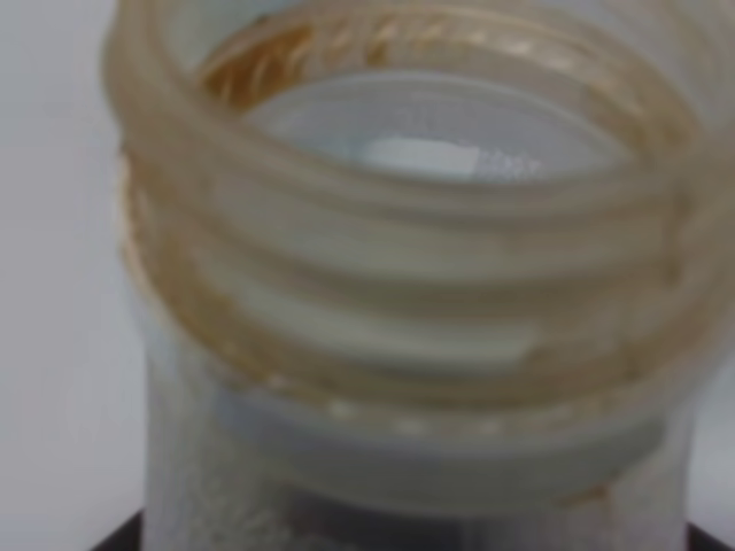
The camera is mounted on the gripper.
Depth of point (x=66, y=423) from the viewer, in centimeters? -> 16
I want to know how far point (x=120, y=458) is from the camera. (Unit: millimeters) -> 158
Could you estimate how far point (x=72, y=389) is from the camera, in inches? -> 7
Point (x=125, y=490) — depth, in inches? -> 6
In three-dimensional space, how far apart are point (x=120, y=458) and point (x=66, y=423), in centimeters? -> 2
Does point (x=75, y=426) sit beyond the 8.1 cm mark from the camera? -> yes
